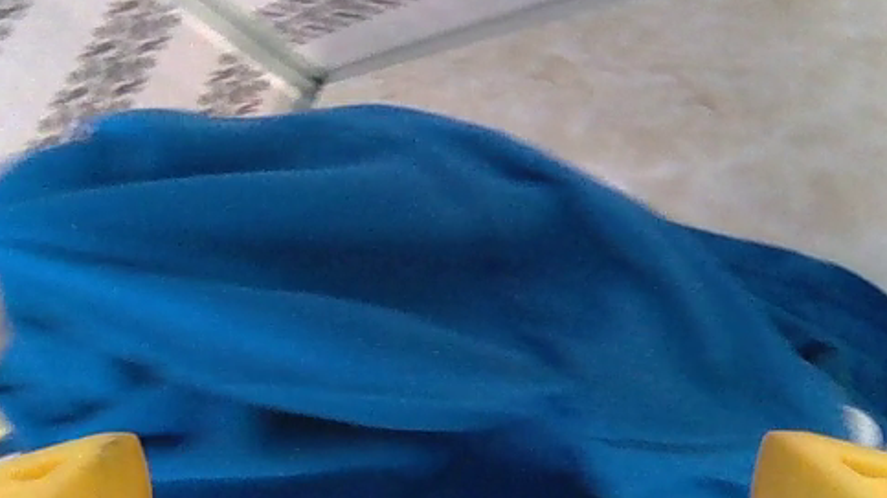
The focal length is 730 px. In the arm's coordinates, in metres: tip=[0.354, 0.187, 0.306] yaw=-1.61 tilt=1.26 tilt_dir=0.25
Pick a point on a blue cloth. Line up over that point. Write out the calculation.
Blue cloth: pixel (410, 337)
Where the gripper would land: below the picture
Gap right in the picture ≈ -0.029 m
Gap up in the picture ≈ 0.038 m
Picture right, in the arm's axes = (cos(yaw), sin(yaw)) = (cos(-1.61), sin(-1.61)) = (-0.039, -0.999)
Picture up, in the arm's axes = (-sin(yaw), cos(yaw)) = (0.999, -0.039)
Move = gap right × picture right + gap up × picture up = -0.029 × (-0.039, -0.999) + 0.038 × (0.999, -0.039) = (0.039, 0.027) m
New position = tip + move = (0.354, 0.187) + (0.039, 0.027) = (0.393, 0.214) m
Distance to move = √(0.039² + 0.027²) = 0.047 m
Already lined up (within 0.02 m)? 0.047 ≥ 0.02, so no
